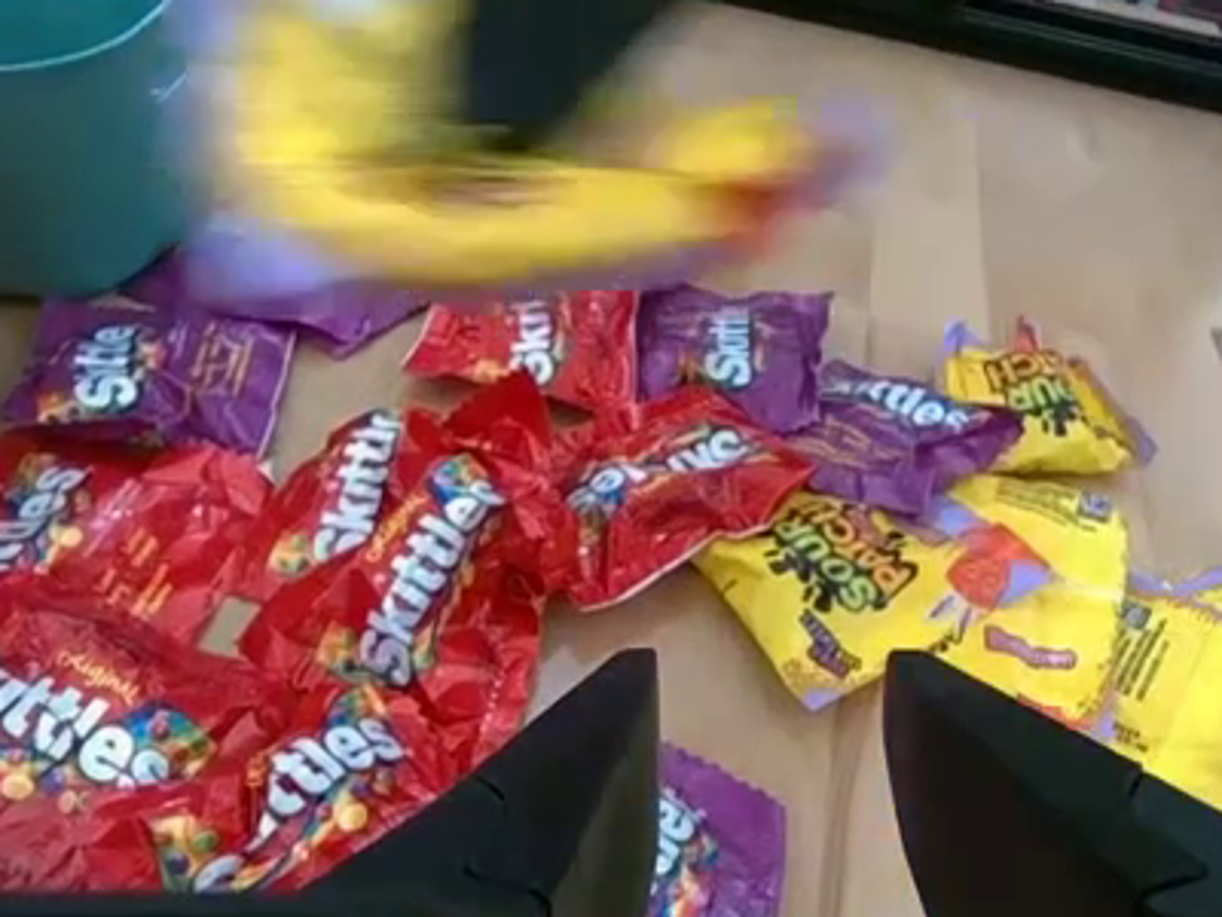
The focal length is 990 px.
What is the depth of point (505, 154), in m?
0.11
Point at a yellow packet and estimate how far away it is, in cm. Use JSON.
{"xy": [1024, 380], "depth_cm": 32.2}
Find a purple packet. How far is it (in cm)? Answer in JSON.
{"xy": [740, 343], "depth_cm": 31.9}
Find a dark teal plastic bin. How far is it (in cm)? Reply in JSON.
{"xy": [53, 126], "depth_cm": 26.2}
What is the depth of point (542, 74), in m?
0.11
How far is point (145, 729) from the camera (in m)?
0.20
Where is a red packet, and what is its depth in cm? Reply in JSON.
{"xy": [557, 337], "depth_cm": 30.2}
